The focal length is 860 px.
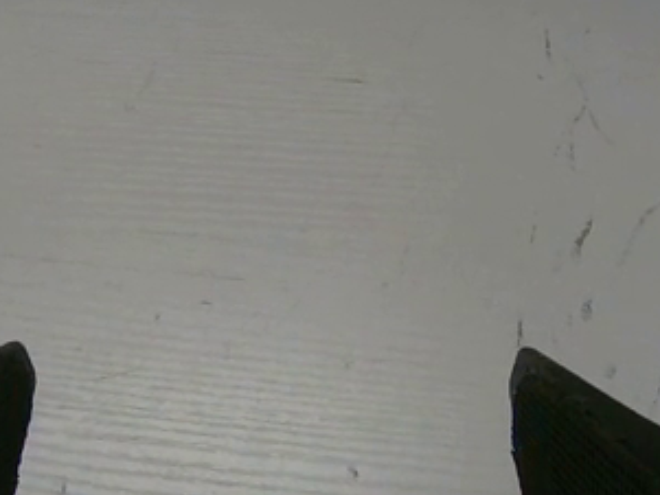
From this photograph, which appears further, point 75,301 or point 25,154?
point 25,154

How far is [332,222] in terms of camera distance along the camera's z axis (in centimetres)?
28.2

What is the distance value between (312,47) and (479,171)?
0.254 ft

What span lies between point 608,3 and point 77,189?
0.21 m

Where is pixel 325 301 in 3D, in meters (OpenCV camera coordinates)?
(-0.002, 0.017, 0.269)

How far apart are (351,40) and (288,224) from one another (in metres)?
0.08

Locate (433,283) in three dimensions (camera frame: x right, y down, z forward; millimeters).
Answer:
(32, 12, 273)

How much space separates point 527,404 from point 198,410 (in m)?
0.14

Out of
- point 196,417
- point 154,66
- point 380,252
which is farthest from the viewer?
point 154,66

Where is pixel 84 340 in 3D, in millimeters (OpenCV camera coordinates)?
(-75, 28, 258)

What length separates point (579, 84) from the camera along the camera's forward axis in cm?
31.4

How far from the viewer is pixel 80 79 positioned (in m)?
0.30

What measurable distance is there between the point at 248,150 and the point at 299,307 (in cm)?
6.1

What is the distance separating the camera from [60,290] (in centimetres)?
26.6

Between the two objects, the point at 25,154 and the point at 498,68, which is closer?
the point at 25,154

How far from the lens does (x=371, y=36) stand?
1.049ft

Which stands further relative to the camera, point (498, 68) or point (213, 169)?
point (498, 68)

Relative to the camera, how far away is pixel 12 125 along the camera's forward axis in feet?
0.96

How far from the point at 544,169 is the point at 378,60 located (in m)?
0.07

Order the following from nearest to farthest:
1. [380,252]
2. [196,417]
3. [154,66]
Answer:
[196,417] < [380,252] < [154,66]

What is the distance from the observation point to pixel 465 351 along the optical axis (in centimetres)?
26.3

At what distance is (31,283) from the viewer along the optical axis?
26.6cm

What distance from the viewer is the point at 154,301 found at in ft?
0.87
